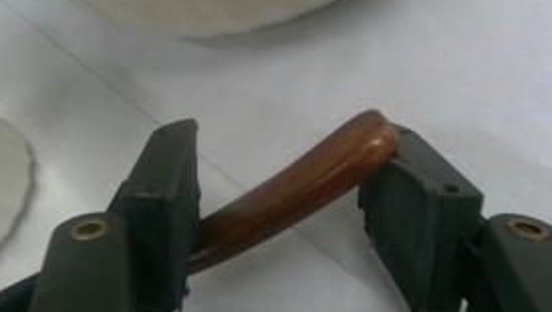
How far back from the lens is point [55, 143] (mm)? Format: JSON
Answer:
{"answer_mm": 159}
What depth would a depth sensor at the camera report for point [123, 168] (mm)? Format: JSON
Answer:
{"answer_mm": 146}
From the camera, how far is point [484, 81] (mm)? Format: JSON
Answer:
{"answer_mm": 122}
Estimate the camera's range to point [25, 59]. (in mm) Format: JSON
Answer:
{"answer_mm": 185}
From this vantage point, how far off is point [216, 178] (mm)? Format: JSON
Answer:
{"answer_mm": 134}
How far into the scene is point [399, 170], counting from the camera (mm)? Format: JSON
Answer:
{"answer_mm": 80}
